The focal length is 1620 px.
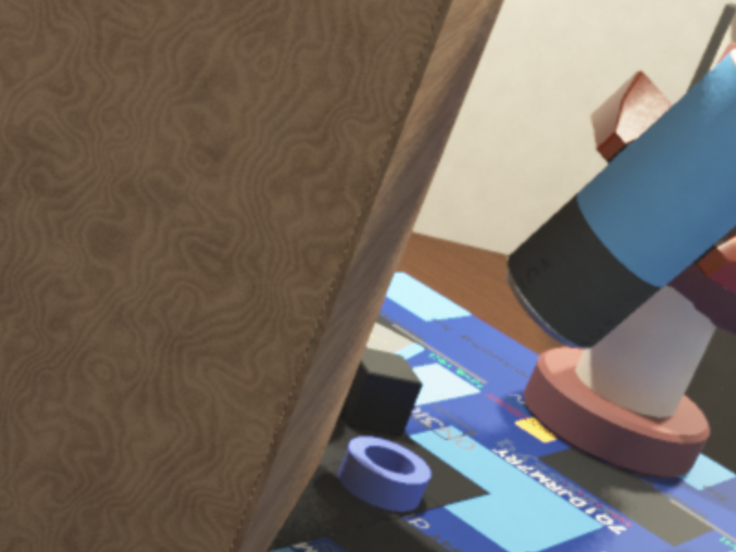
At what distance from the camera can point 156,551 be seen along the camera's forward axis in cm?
68.4

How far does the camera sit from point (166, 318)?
65.6cm

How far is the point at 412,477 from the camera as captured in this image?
93.2cm

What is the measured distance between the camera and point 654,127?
0.657 m

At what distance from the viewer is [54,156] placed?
0.648 m

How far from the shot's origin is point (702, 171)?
2.091ft

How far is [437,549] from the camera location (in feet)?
2.969

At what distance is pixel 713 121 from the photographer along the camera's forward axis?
24.96 inches

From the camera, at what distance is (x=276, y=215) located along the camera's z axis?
63.6cm
